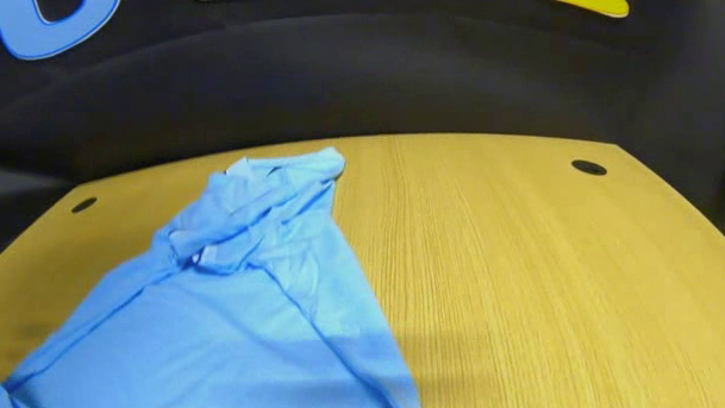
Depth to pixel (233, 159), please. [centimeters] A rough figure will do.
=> 59 cm
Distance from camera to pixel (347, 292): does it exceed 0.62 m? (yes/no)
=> no
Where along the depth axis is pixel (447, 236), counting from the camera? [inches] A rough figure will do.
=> 13 in
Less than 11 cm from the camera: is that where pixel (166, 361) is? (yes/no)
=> no
